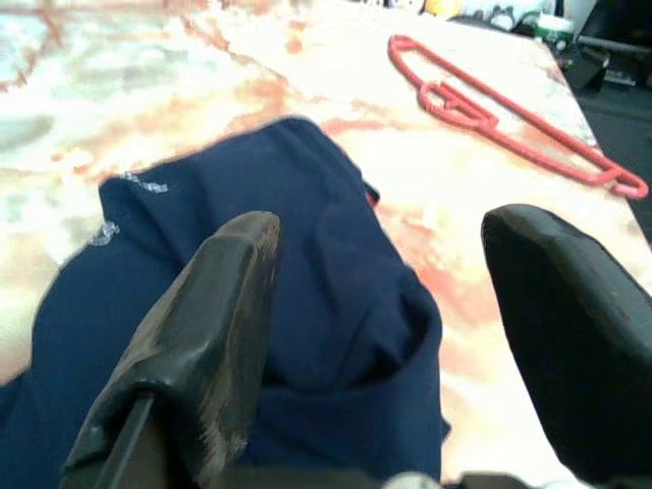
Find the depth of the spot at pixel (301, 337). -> 14.1 centimetres
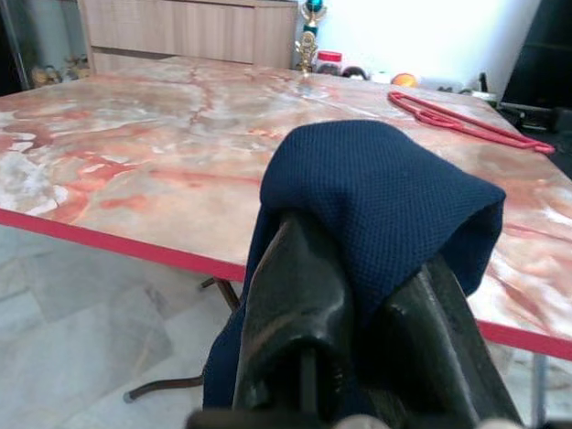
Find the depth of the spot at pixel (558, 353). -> 22.7 centimetres
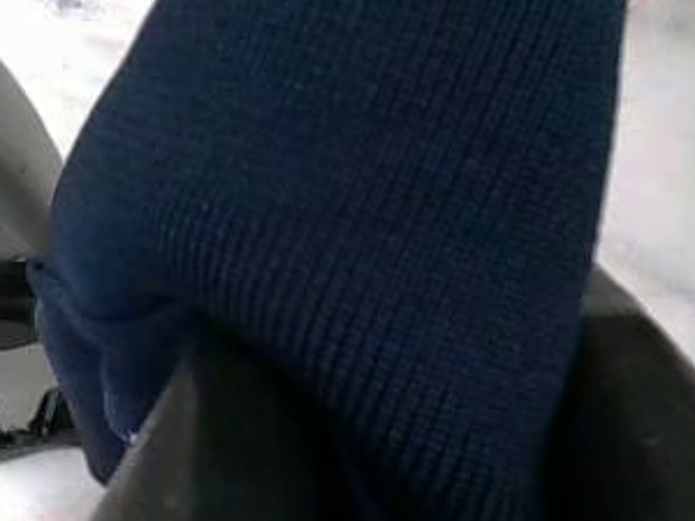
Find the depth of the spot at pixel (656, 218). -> 89.1 centimetres
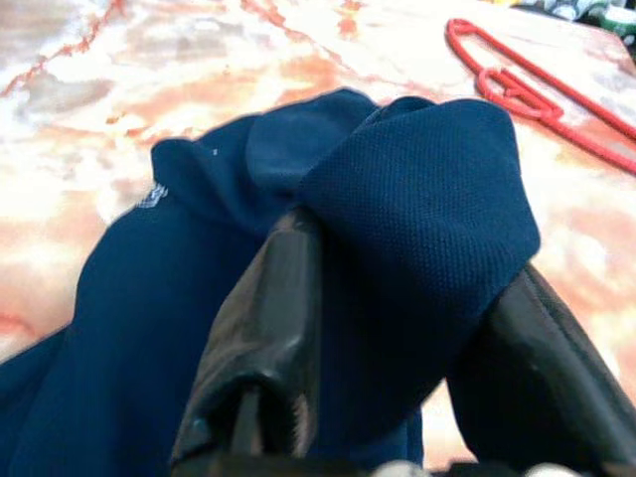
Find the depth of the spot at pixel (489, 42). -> 50.4 centimetres
